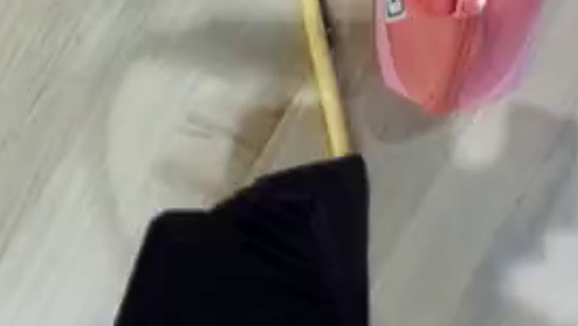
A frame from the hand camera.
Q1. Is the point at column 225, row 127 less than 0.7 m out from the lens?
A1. Yes

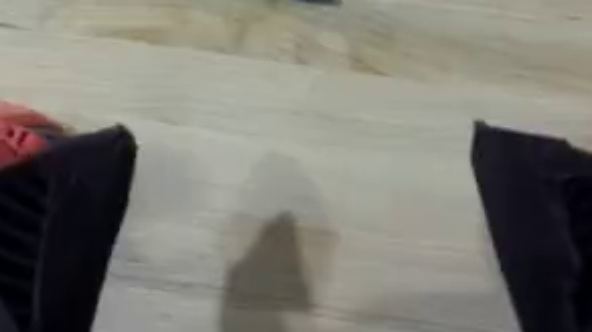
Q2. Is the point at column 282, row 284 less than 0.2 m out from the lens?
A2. No

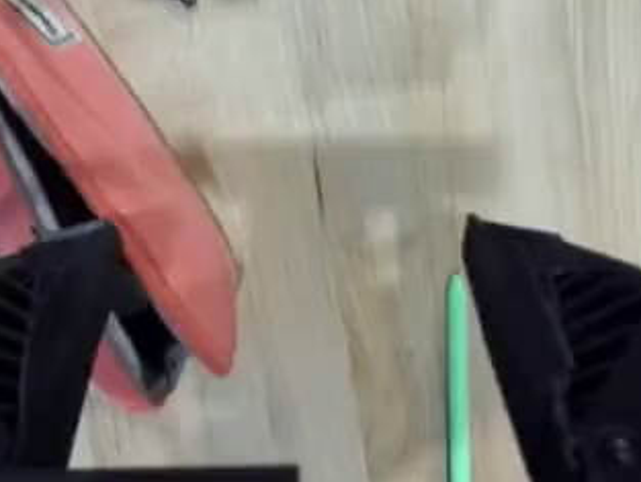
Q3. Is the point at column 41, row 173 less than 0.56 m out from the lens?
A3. Yes

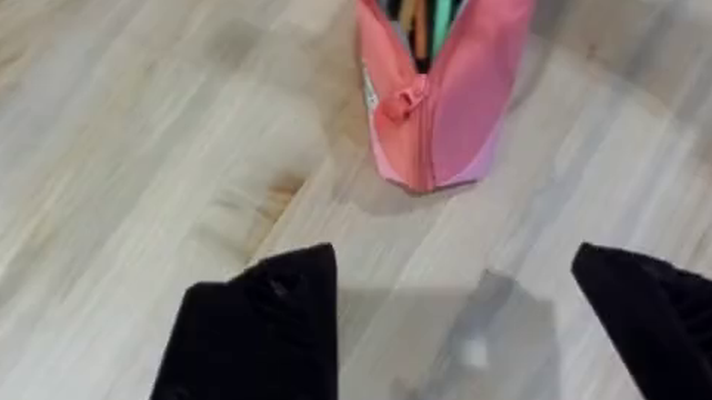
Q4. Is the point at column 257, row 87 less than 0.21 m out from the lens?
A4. No

